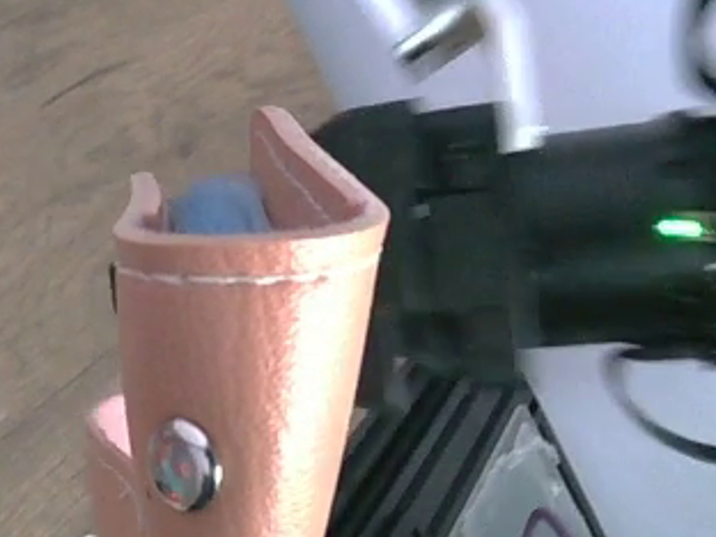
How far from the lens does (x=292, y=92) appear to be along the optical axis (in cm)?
58.6

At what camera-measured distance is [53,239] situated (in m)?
0.400

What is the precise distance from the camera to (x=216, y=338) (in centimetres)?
6.2

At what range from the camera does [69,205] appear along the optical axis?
41.3cm

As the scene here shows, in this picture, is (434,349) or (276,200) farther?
(434,349)

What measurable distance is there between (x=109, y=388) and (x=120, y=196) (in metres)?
0.100

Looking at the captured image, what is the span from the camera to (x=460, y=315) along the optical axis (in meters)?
0.208

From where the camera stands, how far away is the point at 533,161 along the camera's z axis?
21.8 centimetres

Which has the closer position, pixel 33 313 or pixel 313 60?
pixel 33 313

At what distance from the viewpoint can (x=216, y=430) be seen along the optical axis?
0.210 feet

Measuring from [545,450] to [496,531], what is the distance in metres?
0.110

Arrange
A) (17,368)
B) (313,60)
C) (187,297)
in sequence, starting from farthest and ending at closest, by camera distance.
1. (313,60)
2. (17,368)
3. (187,297)

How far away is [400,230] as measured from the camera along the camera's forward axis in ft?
0.663

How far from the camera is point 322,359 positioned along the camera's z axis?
6.5 cm

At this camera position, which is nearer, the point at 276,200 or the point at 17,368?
the point at 276,200

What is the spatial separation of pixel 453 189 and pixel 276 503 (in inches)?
5.91

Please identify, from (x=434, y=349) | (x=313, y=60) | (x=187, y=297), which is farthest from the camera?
(x=313, y=60)

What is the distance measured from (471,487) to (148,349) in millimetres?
587

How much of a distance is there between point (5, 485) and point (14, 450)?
0.050ft

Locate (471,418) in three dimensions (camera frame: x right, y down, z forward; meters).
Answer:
(0.079, 0.107, 0.651)

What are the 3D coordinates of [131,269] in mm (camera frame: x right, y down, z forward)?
(-16, 0, 63)

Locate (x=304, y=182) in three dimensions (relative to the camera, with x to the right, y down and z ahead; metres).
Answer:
(-0.005, -0.008, 0.089)
